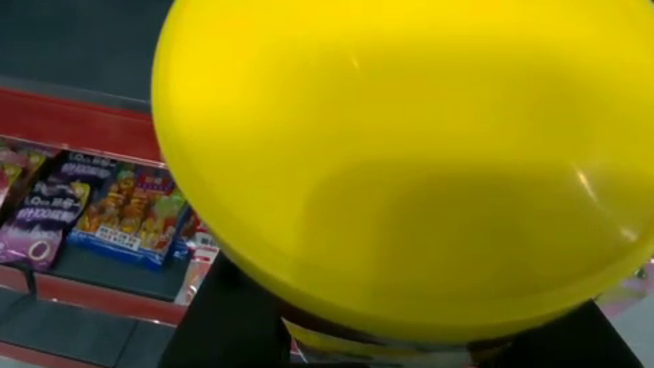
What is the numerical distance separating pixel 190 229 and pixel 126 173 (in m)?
0.159

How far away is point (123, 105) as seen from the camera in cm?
33.1

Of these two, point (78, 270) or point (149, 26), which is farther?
point (78, 270)

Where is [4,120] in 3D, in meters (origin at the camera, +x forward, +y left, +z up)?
(0.348, 0.250, 0.049)

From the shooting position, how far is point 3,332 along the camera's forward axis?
102.5 cm

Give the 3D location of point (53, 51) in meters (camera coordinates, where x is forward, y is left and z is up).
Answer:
(0.369, 0.226, 0.109)

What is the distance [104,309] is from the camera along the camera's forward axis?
0.710m

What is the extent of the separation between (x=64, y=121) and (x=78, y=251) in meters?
0.454

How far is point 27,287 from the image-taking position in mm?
723

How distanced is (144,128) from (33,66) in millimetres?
121

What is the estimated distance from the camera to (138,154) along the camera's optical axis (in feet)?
1.095

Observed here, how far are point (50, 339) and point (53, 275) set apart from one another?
43.0 cm

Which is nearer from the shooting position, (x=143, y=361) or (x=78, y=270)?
(x=78, y=270)

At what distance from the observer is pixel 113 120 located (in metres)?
0.327

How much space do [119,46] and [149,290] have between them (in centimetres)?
42.5

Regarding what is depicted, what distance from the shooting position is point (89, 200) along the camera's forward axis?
29.76 inches

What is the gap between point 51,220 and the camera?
0.736 metres

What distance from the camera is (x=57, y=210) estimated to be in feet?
2.450

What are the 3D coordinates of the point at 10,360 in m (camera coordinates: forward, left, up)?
(1.102, 0.765, -0.426)

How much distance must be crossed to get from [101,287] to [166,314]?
0.353 feet

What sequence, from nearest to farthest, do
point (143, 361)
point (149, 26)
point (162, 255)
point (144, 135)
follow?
point (144, 135)
point (149, 26)
point (162, 255)
point (143, 361)

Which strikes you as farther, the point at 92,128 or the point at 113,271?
the point at 113,271

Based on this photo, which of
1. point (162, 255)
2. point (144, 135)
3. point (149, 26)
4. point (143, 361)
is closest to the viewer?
point (144, 135)
